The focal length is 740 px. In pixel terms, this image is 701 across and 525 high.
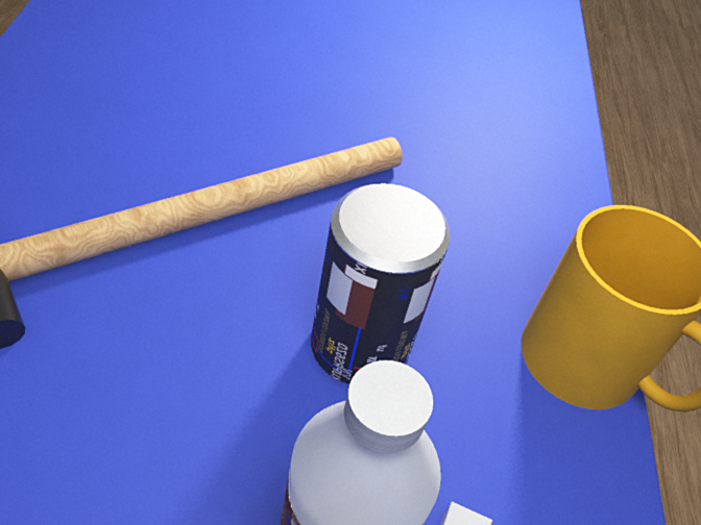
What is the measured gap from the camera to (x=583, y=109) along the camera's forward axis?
707mm

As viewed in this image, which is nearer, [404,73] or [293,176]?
[293,176]

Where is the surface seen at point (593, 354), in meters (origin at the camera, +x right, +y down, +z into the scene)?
(0.147, 0.056, 0.446)

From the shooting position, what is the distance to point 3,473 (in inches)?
15.97

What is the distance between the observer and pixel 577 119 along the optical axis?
696mm

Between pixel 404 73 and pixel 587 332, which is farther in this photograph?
pixel 404 73

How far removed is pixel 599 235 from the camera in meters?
0.48

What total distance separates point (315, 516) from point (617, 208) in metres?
0.28

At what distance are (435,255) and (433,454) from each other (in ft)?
0.41

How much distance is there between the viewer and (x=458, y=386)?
18.99 inches

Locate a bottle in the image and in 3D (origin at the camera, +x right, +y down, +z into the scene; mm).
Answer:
(367,455), at (6, 70, 266)

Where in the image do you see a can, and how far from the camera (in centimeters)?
(376, 277), 38.7 centimeters

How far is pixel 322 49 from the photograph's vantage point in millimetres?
712

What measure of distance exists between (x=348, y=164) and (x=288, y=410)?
210 mm

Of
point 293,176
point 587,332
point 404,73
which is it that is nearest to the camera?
point 587,332

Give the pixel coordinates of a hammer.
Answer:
(122, 230)

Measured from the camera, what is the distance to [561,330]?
1.494 ft

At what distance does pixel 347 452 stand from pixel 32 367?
0.862 ft

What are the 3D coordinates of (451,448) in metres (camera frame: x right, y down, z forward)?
(0.062, 0.114, 0.452)

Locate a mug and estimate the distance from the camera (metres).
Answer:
(615,332), 0.426 metres

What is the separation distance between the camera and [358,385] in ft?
0.85
